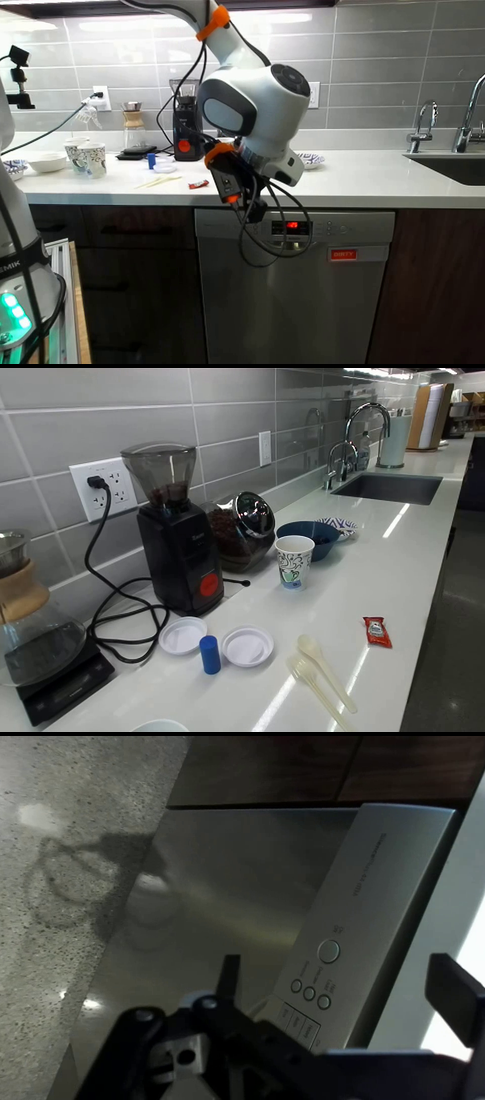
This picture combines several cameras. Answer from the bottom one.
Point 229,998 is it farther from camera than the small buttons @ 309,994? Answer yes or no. No
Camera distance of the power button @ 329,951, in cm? About 32 centimetres from the camera.
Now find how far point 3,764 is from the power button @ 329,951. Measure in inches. 32 inches
